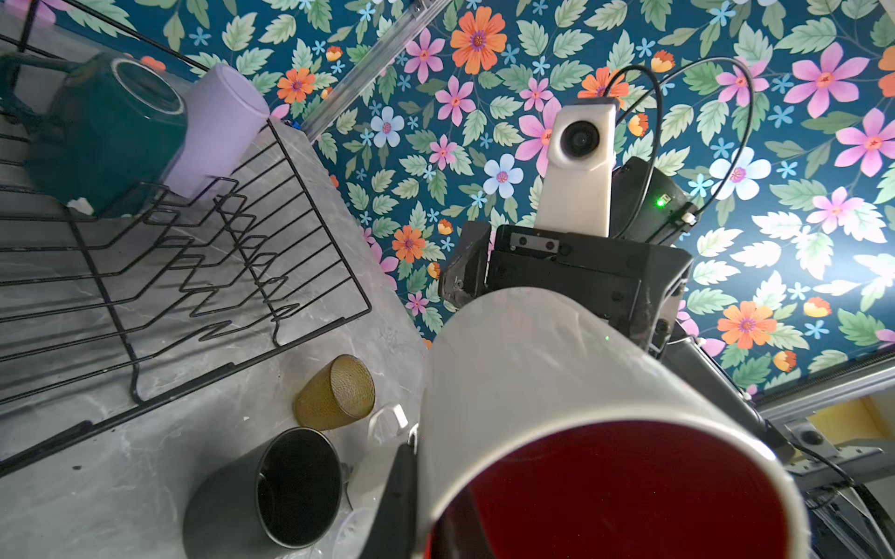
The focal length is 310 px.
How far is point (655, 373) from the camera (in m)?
0.07
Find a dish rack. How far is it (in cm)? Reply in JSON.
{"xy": [160, 299], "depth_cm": 31.6}
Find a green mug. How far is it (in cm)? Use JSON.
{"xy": [110, 132], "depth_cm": 23.8}
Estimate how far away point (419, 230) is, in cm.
78.1
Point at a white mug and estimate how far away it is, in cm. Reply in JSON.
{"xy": [539, 375], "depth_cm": 7.0}
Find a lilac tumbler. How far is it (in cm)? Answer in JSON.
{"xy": [228, 111], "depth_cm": 32.4}
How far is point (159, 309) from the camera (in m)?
0.31
